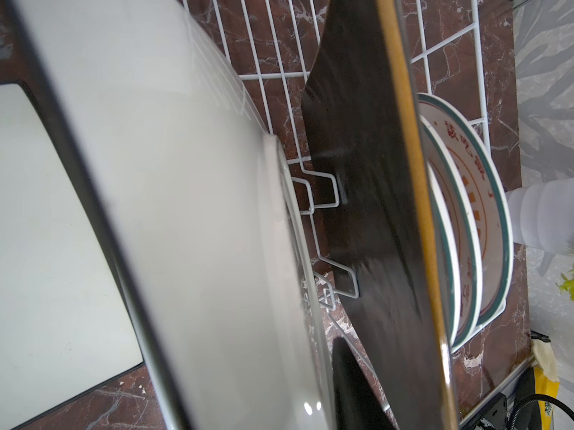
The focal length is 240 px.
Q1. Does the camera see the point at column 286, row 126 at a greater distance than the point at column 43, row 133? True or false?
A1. True.

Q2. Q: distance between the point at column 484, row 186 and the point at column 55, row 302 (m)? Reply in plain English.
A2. roughly 0.315 metres

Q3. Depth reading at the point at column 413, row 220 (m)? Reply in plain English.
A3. It's 0.066 metres away.

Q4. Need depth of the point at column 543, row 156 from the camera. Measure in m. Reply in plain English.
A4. That's 0.495 metres.

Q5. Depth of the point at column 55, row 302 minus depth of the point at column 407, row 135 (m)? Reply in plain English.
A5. 0.132 metres.

